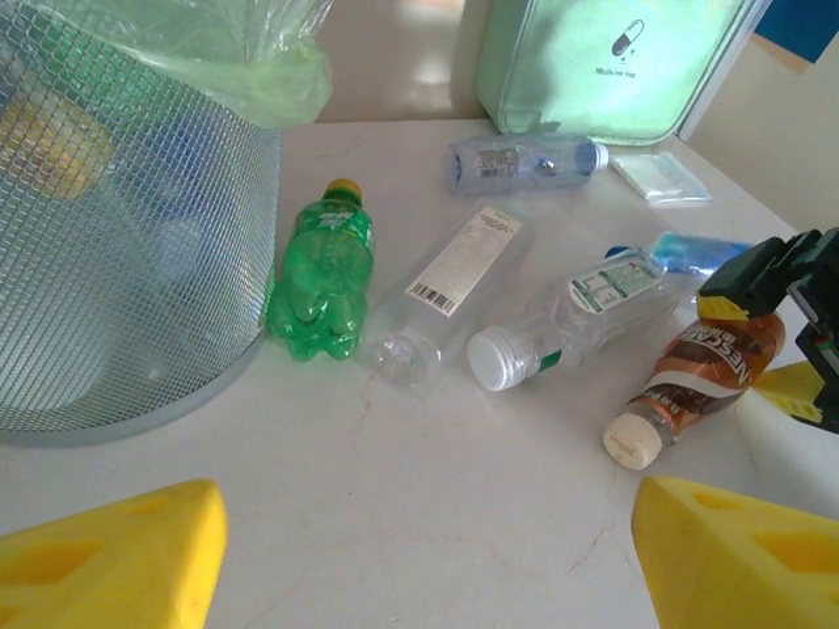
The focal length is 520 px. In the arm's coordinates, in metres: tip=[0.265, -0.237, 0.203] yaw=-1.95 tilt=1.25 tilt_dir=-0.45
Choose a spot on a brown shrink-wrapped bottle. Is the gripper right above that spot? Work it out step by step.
Brown shrink-wrapped bottle: at (694, 374)
Spot straight below the gripper: below the image
Gap right in the image ~ 0.204 m
Gap up in the image ~ 0.166 m
Image right, in the arm's axes = (cos(yaw), sin(yaw)) = (cos(-1.95), sin(-1.95)) = (-0.370, -0.929)
Image up, in the arm's axes = (-sin(yaw), cos(yaw)) = (0.929, -0.370)
Move = gap right * image right + gap up * image up = 0.204 * (-0.370, -0.929) + 0.166 * (0.929, -0.370) = (0.079, -0.251) m
New position = tip + move = (0.265, -0.237) + (0.079, -0.251) = (0.344, -0.488) m
Length of the move = sqrt(0.079**2 + (-0.251)**2) = 0.263 m
Lined up (within 0.02 m)? 0.263 >= 0.02, so no
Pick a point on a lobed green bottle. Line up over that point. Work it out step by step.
Lobed green bottle: at (317, 270)
Spot straight below the gripper: below the image
Gap right in the image ~ -0.042 m
Gap up in the image ~ 0.206 m
Image right, in the arm's axes = (cos(yaw), sin(yaw)) = (cos(-1.95), sin(-1.95)) = (-0.370, -0.929)
Image up, in the arm's axes = (-sin(yaw), cos(yaw)) = (0.929, -0.370)
Move = gap right * image right + gap up * image up = -0.042 * (-0.370, -0.929) + 0.206 * (0.929, -0.370) = (0.207, -0.037) m
New position = tip + move = (0.265, -0.237) + (0.207, -0.037) = (0.472, -0.274) m
Length of the move = sqrt(0.207**2 + (-0.037)**2) = 0.210 m
Lined up before moving (within 0.02 m)? 0.210 >= 0.02, so no
